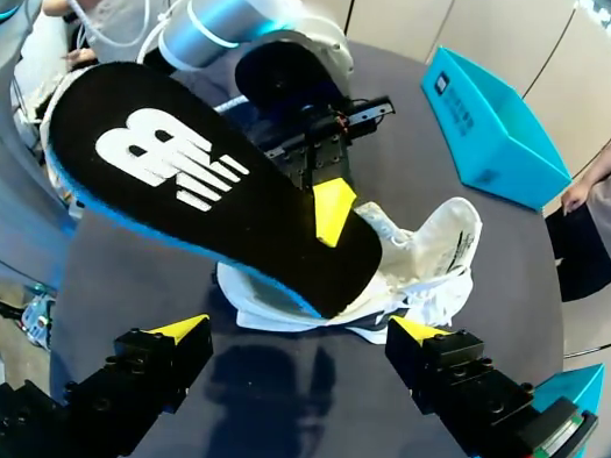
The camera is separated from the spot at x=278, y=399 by 8.5 in.
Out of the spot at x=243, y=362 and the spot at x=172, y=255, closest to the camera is the spot at x=243, y=362.
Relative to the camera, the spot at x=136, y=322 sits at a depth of 8.8 in.
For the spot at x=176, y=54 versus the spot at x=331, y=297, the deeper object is the spot at x=176, y=54.
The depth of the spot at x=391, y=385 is 9.2 in.
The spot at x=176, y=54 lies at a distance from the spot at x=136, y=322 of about 12.9 in.
